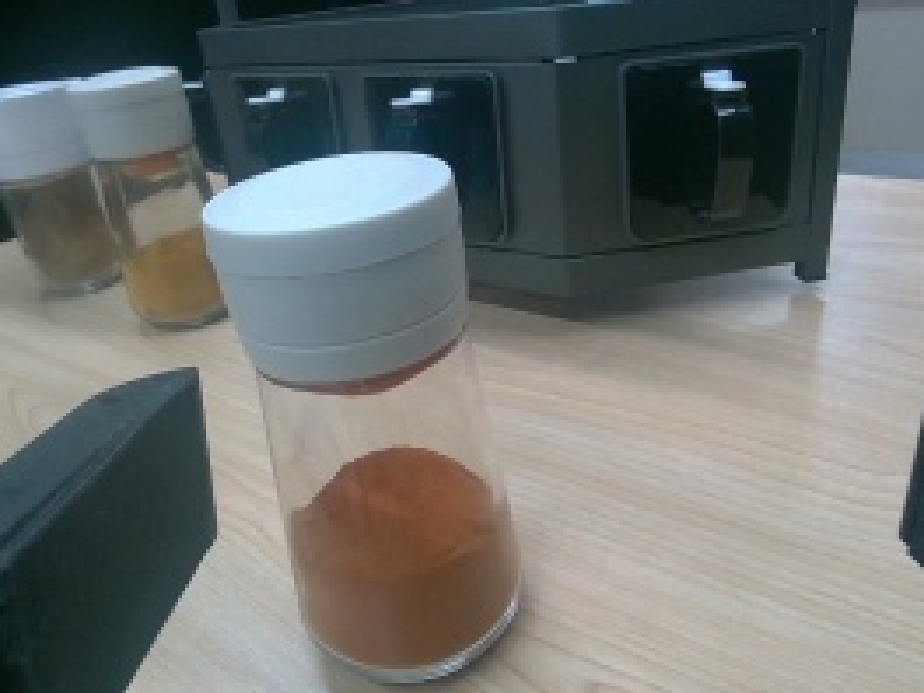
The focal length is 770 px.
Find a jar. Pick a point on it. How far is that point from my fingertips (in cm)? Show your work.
Where the fingertips would meet: at (549, 392), depth ≈ 11.2 cm
Jar: at (334, 232), depth ≈ 16.7 cm
Ahead = object depth − fingertip depth = 16.7 − 11.2 = 5.5 cm
Right of the fingertips ≈ -4.2 cm
Down from the fingertips ≈ -3.2 cm
Total distance = √(ahead² + right² + down²) = √(5.5² + (-4.2)² + (-3.2)²) = 7.6 cm
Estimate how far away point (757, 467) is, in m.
0.304
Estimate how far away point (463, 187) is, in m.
0.425
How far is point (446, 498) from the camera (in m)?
0.208
